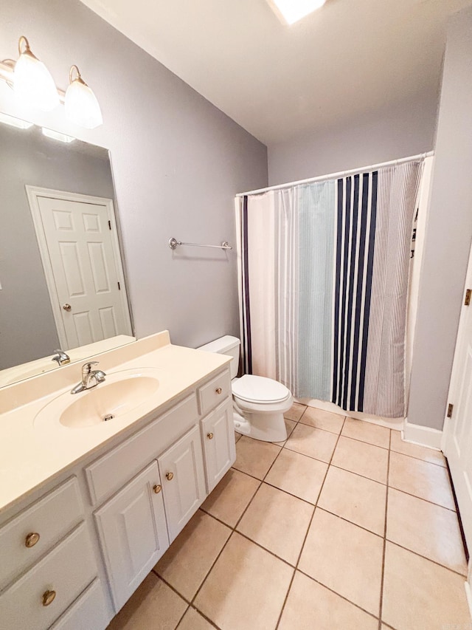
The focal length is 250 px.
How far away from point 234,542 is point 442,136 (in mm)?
2211

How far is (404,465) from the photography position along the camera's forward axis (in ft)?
4.77

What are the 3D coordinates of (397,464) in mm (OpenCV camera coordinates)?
(967, 890, 1469)

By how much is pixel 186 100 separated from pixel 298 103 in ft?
2.64

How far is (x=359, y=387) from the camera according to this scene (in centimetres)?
178

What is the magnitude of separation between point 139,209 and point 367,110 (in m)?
1.89

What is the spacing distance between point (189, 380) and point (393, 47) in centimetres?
204

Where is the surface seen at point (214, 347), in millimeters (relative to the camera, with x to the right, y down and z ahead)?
(-160, 239, 1809)

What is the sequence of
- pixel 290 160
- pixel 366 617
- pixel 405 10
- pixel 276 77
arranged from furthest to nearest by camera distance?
pixel 290 160, pixel 276 77, pixel 405 10, pixel 366 617

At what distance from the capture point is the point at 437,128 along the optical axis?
1265 mm

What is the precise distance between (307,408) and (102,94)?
93.6 inches

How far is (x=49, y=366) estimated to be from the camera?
1.04 metres

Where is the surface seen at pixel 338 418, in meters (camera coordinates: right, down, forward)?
(0.80, 0.81, 1.92)

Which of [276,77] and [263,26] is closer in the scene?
[263,26]

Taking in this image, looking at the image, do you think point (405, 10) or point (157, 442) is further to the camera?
point (405, 10)

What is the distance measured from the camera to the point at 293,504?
1.27m

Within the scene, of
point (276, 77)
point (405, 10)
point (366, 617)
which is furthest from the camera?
point (276, 77)

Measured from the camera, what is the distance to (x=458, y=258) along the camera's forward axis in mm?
1306

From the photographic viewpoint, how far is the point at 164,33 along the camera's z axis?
1208mm

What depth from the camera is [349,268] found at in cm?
167

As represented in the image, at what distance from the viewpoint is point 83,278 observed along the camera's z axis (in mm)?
1135

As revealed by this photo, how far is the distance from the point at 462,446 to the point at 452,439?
0.19m
